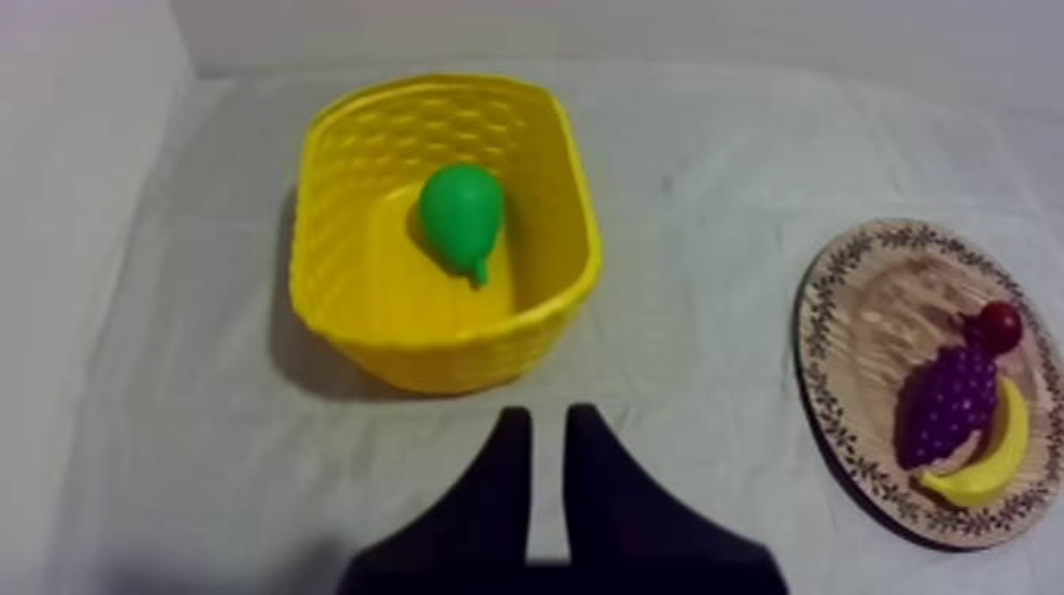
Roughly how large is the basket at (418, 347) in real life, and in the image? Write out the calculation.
Real size ≈ 19.6 cm
Edges: (295, 234), (597, 234)
Size in pixels = 597 - 295 = 302 px
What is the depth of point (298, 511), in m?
0.386
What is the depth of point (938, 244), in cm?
51.7
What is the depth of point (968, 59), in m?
0.615
